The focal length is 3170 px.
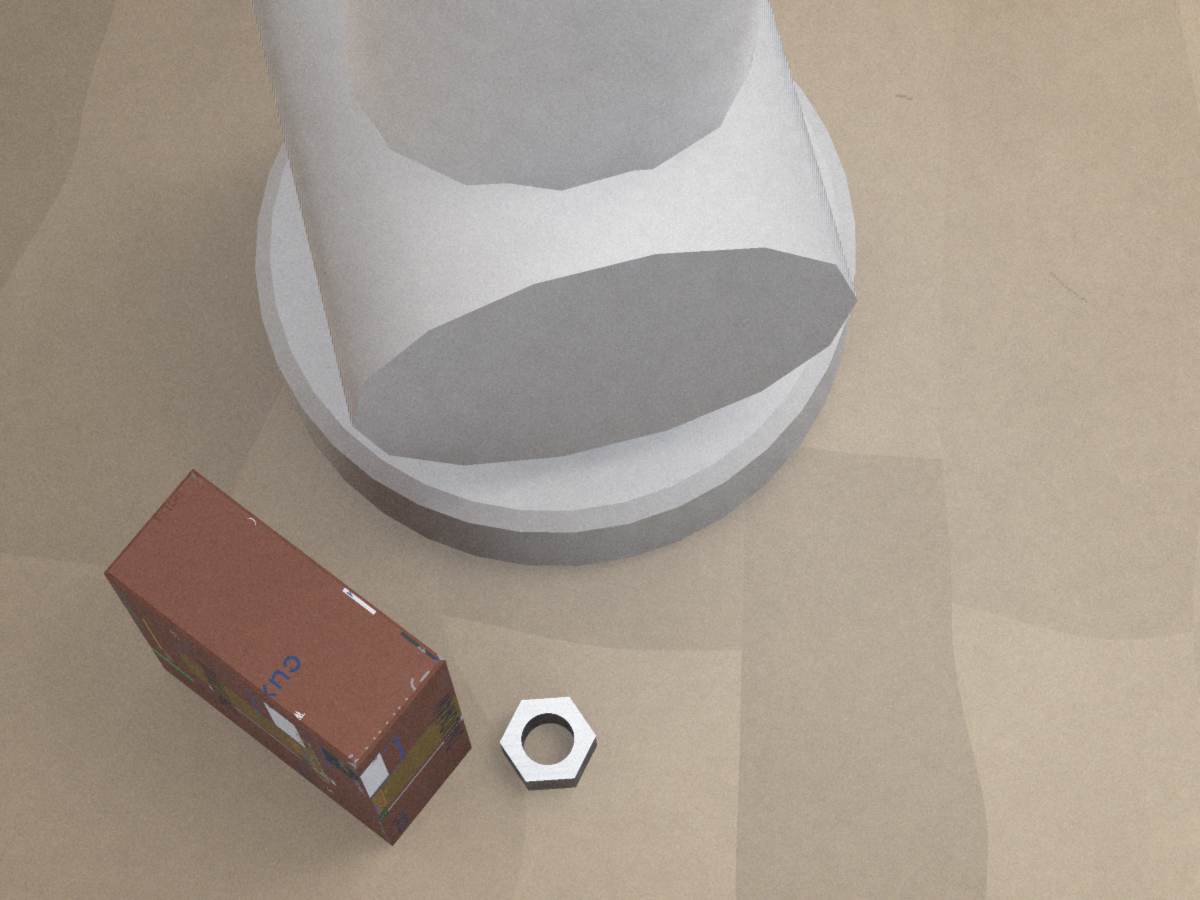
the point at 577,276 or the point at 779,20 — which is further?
the point at 779,20

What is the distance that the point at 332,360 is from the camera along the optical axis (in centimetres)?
73.8

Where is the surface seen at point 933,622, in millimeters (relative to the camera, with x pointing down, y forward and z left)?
(41, 750, -79)

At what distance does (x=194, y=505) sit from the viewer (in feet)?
2.224

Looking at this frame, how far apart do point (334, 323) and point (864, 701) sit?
0.552 feet

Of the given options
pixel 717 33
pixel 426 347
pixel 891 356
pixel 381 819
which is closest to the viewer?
pixel 717 33

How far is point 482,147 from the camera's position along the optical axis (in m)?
0.604

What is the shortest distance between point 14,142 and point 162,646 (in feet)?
0.506

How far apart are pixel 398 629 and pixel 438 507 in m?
0.066

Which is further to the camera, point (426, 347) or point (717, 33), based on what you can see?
point (426, 347)

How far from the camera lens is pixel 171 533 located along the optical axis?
676 mm

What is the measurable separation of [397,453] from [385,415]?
0.025m

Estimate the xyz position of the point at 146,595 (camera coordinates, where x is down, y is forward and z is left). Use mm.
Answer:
(31, 672, 96)

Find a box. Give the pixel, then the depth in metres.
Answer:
(293,656), 0.667 metres

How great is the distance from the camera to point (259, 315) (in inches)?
30.69

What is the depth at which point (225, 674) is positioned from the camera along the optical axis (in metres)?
0.677

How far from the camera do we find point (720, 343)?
0.667m

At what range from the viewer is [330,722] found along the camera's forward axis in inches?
26.05
